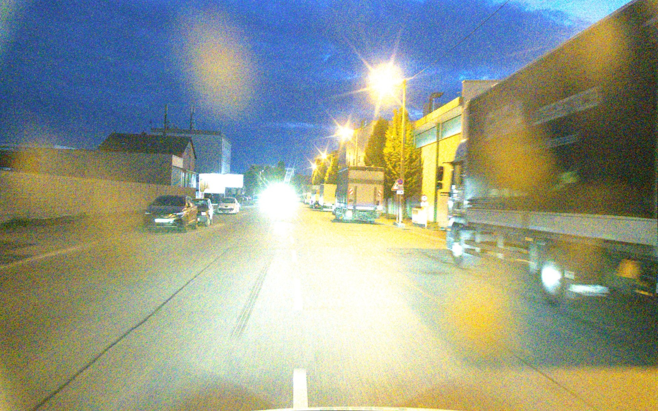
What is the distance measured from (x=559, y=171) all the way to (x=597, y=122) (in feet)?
4.11

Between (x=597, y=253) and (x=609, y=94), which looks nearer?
(x=609, y=94)

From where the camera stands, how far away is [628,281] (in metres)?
8.15

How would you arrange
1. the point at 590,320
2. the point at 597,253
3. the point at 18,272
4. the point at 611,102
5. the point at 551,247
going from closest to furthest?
the point at 611,102, the point at 590,320, the point at 597,253, the point at 551,247, the point at 18,272

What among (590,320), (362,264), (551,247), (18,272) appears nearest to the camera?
(590,320)

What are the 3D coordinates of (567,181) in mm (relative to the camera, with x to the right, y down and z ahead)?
(3374, -286, 8029)

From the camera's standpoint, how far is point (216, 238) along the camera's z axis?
20730mm

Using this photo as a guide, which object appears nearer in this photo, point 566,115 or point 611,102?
point 611,102

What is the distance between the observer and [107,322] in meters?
7.00

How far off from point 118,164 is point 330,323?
63.5 metres

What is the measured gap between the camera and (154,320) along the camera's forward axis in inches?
280

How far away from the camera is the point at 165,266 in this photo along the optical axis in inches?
489

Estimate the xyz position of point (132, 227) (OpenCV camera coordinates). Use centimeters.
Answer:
(-876, 106, 2402)

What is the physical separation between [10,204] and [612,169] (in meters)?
21.7

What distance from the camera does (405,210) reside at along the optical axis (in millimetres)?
45028

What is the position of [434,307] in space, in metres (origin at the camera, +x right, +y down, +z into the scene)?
(1.48, 1.48, 8.17)

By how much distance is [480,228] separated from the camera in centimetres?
1337

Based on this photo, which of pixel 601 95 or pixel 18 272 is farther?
pixel 18 272

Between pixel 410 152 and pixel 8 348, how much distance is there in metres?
39.7

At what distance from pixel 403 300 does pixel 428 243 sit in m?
12.1

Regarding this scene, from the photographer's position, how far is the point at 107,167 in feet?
213

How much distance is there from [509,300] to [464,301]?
74cm

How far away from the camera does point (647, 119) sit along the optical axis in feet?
20.0
